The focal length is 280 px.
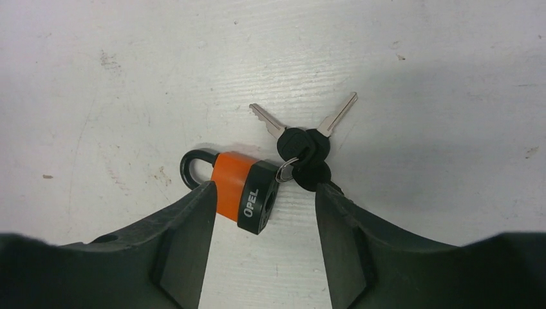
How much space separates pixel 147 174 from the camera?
0.22 metres

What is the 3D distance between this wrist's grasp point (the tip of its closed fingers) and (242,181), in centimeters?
3.1

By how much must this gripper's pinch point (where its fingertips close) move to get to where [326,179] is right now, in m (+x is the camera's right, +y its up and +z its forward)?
(0.039, 0.002, 0.031)

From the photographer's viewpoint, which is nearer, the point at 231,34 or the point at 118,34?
the point at 231,34

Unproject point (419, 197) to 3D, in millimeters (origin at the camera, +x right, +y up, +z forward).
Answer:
(91, -27, 171)

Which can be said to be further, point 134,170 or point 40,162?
point 40,162

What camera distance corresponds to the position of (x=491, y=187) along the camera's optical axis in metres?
0.16

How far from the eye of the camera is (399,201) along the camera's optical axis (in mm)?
175

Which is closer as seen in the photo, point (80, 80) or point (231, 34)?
point (231, 34)

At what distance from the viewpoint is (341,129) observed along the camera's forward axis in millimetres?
176

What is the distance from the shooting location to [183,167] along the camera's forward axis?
20.2 centimetres

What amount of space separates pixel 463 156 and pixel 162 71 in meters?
0.20

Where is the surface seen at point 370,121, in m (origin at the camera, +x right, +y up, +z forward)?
(0.061, 0.020, 0.170)

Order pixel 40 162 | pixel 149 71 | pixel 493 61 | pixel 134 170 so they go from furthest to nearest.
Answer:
pixel 40 162, pixel 134 170, pixel 149 71, pixel 493 61

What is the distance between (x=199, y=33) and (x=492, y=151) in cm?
19.4

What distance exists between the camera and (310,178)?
18.1 centimetres

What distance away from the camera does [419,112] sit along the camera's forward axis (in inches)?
6.38

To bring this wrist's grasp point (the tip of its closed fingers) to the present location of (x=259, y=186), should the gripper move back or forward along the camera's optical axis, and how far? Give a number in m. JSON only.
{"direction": "forward", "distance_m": 0.023}

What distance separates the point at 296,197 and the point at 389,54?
0.348ft

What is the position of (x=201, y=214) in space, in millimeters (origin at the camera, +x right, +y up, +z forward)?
(-28, -25, 115)

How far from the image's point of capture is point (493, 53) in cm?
14.7

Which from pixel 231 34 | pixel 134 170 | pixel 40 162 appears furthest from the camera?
pixel 40 162

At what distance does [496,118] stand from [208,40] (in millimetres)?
180

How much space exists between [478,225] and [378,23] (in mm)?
133

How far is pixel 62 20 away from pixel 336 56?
21.4 centimetres

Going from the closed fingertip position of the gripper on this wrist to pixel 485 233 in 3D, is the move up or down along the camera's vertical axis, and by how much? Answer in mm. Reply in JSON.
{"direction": "down", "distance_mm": 29}

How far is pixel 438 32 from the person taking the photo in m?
0.15
